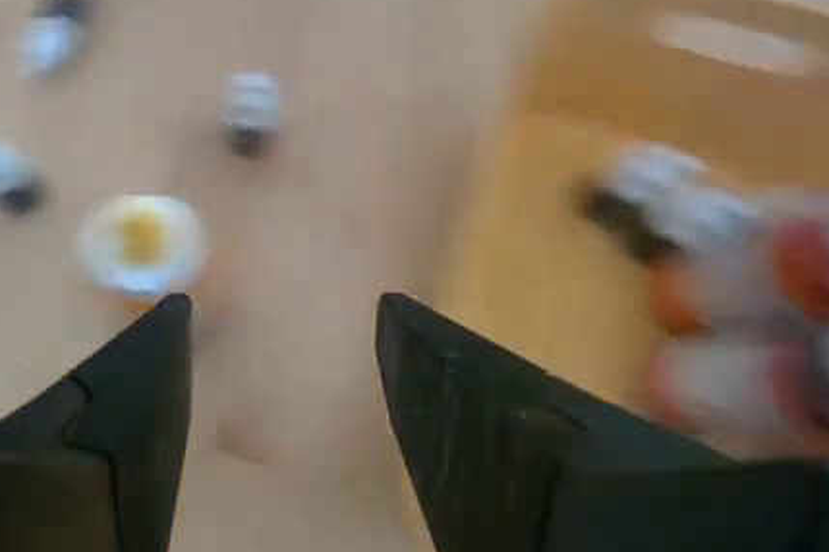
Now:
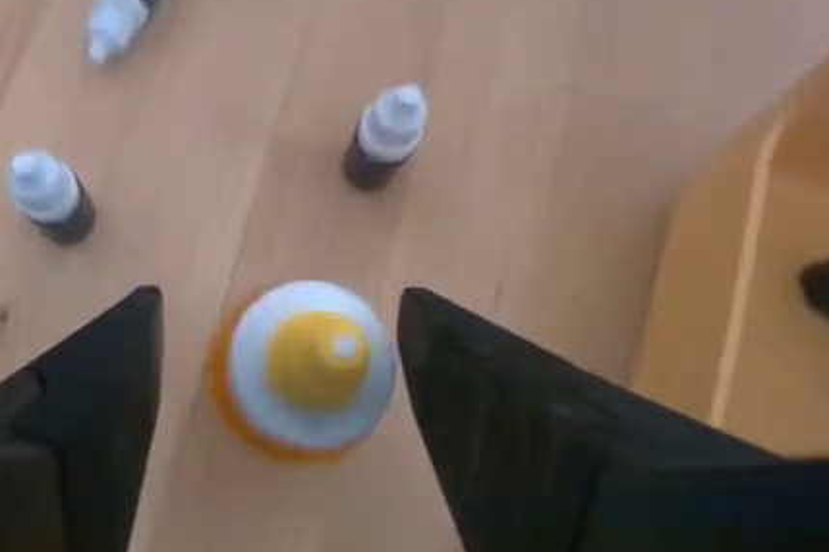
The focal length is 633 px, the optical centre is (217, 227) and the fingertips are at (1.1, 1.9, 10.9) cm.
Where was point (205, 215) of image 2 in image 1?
[128, 183]
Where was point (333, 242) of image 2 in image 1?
[225, 197]
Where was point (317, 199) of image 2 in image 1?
[214, 164]
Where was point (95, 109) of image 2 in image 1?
[44, 109]
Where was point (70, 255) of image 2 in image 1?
[25, 222]
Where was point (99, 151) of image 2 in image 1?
[49, 140]
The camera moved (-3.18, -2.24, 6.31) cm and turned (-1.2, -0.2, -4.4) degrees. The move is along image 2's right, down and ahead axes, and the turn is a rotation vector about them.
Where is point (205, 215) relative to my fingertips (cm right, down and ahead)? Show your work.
Same point in image 1: (128, 183)
Lens distortion: small
With the camera's turn undone = (128, 183) rotated by (1.2, 0.2, 4.4) degrees = (134, 163)
Shift in x = 134 - 205 = -71 px
Pixels from centre = 134 - 217 = -83 px
Depth = (focal length * move right - pixels from centre * move ahead) / shift = (633 * (-3.18) - (-83) * 6.31) / (-71) = (-2012.94 - (-523.73)) / (-71) = -1489.21 / (-71) = 21.0 cm
Right of the camera = (x - centre x) * depth / focal length = (205 - 217) * 21.0 / 633 = -0.4 cm
Down from the camera = (y - centre y) * depth / focal length = (215 - 227) * 21.0 / 633 = -0.4 cm
From the fingertips = (right, down, depth) - fingertips = (-0.4, -0.4, 21.0) - (1.1, 1.9, 10.9) = (-1.5, -2.3, 10.1) cm
Between the fingers? no
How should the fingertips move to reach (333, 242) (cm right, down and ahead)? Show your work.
Same point in image 1: (225, 197)
Lens distortion: small
With the camera's turn undone = (225, 197) rotated by (1.2, 0.2, 4.4) degrees = (230, 184)
Shift in x = 230 - 333 = -103 px
Pixels from centre = 230 - 217 = 13 px
Depth = (focal length * move right - pixels from centre * move ahead) / shift = (633 * (-3.18) - 13 * 6.31) / (-103) = (-2012.94 - 82.03) / (-103) = -2094.97 / (-103) = 20.3 cm
Right of the camera = (x - centre x) * depth / focal length = (333 - 217) * 20.3 / 633 = 3.7 cm
Down from the camera = (y - centre y) * depth / focal length = (242 - 227) * 20.3 / 633 = 0.5 cm
From the fingertips = (right, down, depth) - fingertips = (3.7, 0.5, 20.3) - (1.1, 1.9, 10.9) = (2.6, -1.4, 9.4) cm
Between the fingers? no
